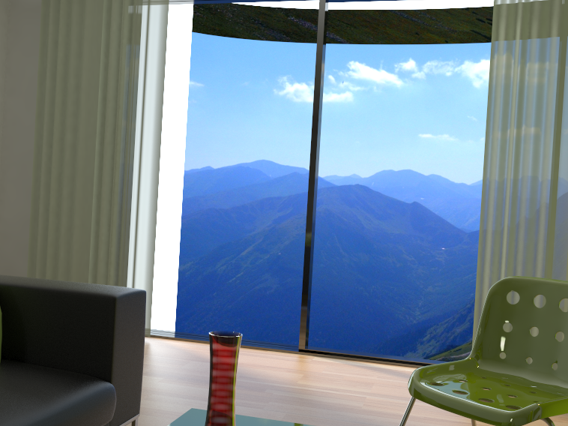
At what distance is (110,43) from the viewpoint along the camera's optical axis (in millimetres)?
4654

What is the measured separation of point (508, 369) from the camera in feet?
7.60

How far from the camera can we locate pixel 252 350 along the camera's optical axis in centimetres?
445

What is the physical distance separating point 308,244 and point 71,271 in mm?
1708

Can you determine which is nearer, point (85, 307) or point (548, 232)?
point (85, 307)

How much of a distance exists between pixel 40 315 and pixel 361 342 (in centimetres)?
866

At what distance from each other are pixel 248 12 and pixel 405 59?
260cm

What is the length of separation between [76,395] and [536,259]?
295 cm

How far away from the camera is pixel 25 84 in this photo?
498 centimetres

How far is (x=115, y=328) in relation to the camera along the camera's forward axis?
223 cm

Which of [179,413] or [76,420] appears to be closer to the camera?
[76,420]

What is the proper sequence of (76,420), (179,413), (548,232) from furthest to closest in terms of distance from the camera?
(548,232), (179,413), (76,420)

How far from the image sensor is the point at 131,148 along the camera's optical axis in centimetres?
462

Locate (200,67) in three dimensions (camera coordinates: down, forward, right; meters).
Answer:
(-2.28, 10.41, -1.31)

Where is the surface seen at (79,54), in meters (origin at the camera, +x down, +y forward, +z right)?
(-1.14, 4.75, -1.47)

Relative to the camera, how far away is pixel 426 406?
3.38 meters

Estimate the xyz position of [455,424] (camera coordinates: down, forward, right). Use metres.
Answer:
(0.98, 3.10, 0.80)

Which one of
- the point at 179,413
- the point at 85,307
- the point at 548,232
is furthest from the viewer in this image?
the point at 548,232

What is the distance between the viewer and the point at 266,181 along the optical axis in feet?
35.0

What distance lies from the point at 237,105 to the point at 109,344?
341 inches

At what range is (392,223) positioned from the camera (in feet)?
34.3

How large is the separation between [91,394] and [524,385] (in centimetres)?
141
